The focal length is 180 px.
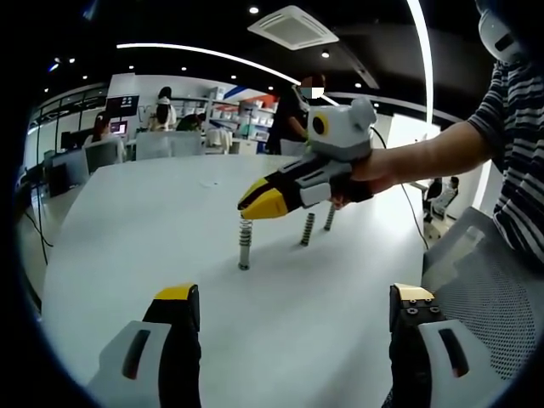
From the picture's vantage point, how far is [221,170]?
725mm

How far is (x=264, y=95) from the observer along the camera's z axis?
4.494 m

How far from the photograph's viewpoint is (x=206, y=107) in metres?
3.864

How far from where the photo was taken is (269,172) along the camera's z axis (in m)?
0.814

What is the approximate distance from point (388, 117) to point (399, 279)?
4.399 metres

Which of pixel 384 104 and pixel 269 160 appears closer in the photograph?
pixel 269 160

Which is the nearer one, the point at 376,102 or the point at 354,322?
the point at 354,322

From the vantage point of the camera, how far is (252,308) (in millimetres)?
175

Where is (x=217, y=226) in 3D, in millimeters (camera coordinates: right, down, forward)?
(-135, 31, 317)

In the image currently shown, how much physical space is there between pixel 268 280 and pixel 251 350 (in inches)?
4.03

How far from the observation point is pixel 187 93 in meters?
3.395

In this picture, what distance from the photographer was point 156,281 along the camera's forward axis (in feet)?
0.540

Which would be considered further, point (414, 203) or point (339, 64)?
point (339, 64)

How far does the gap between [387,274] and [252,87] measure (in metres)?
5.373

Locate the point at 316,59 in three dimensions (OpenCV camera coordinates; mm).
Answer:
(555, -3020, 2654)

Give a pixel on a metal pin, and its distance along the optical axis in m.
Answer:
[245,256], 0.224 m

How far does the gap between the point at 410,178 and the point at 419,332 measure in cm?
22.9

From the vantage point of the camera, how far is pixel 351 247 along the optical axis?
0.328 meters
